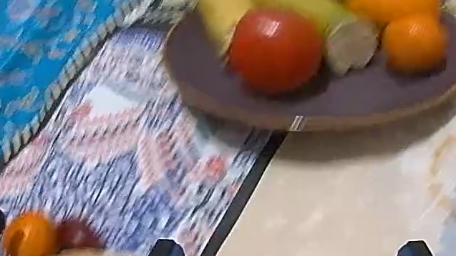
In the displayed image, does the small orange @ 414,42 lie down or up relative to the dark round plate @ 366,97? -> up
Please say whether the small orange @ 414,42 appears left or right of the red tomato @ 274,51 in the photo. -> right
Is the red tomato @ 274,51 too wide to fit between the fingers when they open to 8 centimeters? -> nope
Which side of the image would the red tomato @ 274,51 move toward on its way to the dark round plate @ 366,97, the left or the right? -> right
